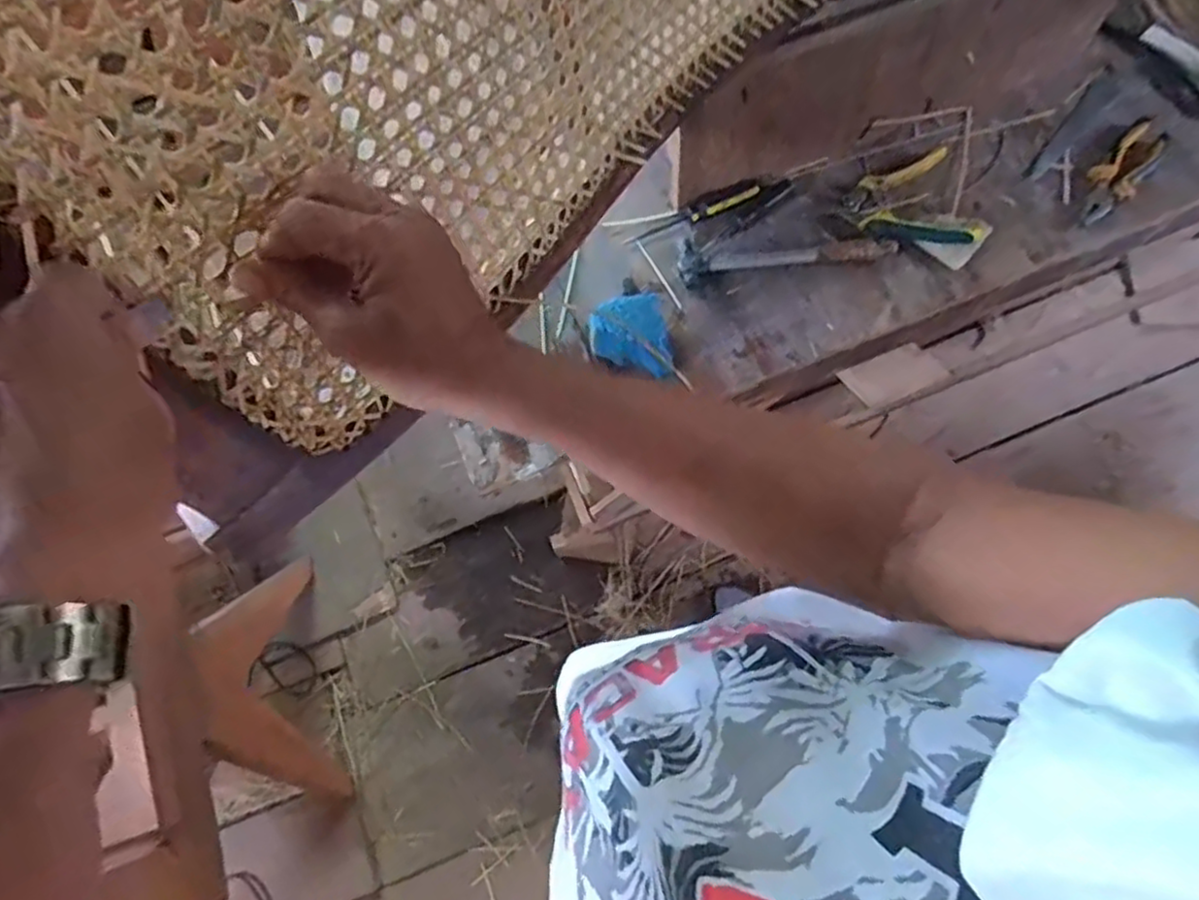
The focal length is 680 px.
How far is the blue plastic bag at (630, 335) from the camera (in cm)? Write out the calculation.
Opposite edges: (587, 336), (670, 336)
Real size ≈ 8.7 cm
Size in pixels = 670 - 587 = 83 px
Depth = focal length × real size / size in pixels = 680 × 8.7 / 83 = 71.3 cm
